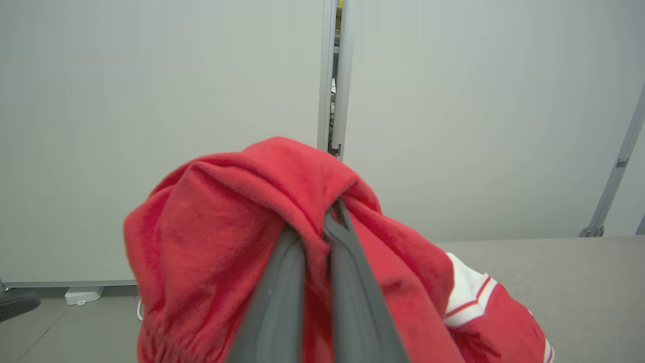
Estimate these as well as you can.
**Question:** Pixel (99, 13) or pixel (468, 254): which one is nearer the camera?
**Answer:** Pixel (468, 254), I think.

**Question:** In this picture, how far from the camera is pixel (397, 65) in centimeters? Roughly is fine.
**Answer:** Around 65 cm.

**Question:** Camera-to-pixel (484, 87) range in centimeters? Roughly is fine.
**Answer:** Estimated at 70 cm.

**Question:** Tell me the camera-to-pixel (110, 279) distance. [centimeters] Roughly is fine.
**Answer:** Somewhere near 74 cm.

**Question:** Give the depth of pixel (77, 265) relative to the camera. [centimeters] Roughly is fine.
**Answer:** That's 71 cm.

